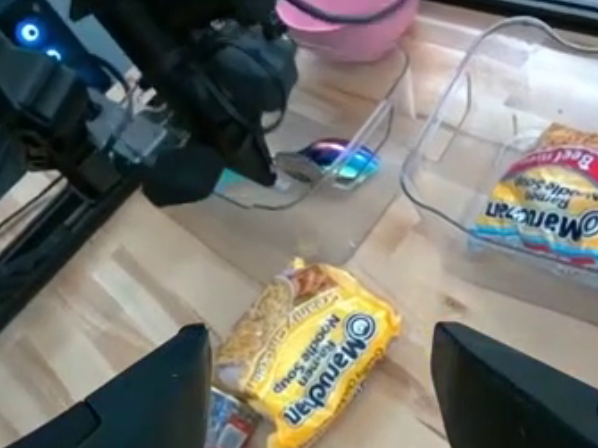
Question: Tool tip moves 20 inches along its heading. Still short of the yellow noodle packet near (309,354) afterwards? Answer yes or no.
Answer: No.

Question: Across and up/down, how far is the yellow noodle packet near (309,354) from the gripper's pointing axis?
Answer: Right 0.4 inches / down 5.8 inches.

